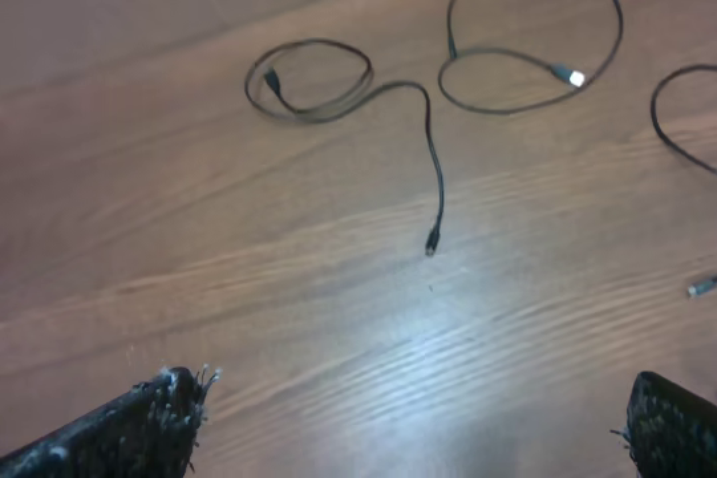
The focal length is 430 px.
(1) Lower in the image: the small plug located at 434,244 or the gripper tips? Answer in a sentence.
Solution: The gripper tips are lower in the image.
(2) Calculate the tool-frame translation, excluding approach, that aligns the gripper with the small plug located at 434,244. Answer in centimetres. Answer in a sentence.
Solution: Go 1 centimetre right and 15 centimetres down.
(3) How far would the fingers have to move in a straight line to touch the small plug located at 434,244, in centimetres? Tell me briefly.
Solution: Looks like 41 centimetres.
